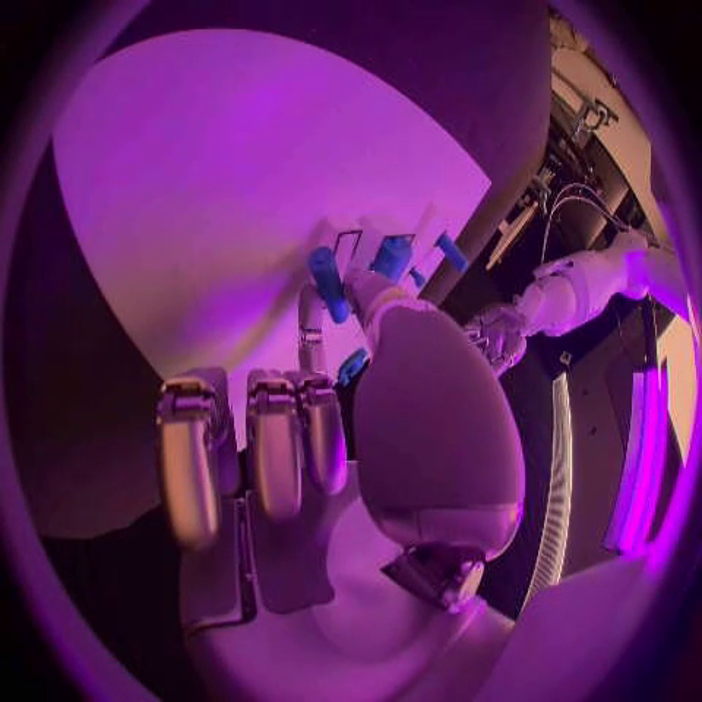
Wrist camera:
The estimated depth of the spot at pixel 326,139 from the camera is 7 centimetres.
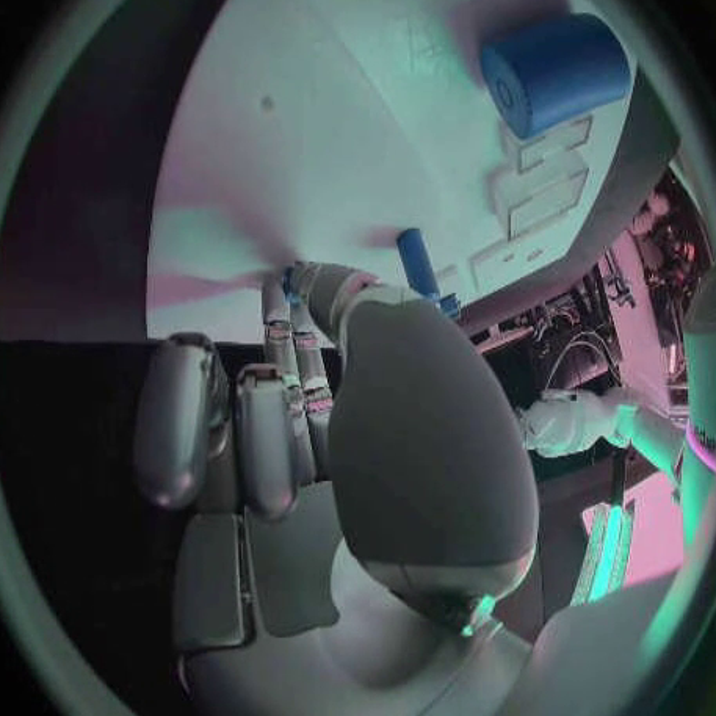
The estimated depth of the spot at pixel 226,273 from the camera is 11 centimetres.
